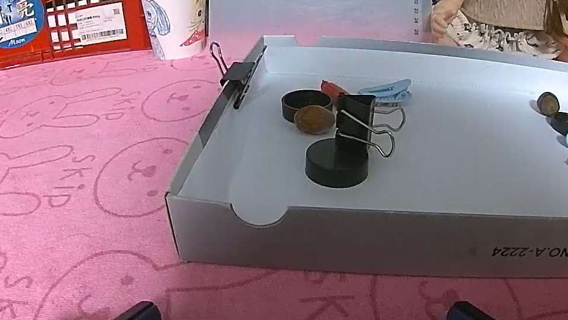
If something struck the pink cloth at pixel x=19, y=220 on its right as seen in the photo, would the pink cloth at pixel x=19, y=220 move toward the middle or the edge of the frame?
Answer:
the edge
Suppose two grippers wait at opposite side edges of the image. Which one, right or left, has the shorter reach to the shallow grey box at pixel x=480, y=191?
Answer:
right
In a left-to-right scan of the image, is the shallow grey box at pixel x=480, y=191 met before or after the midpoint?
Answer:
after
